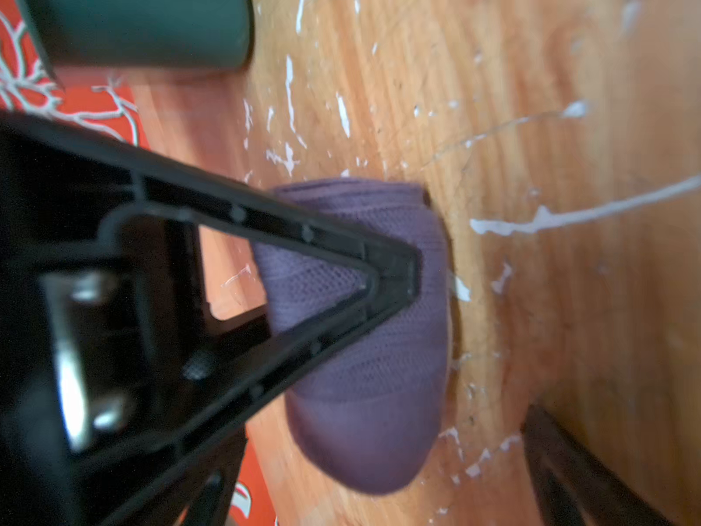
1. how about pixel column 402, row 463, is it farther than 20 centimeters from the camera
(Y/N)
N
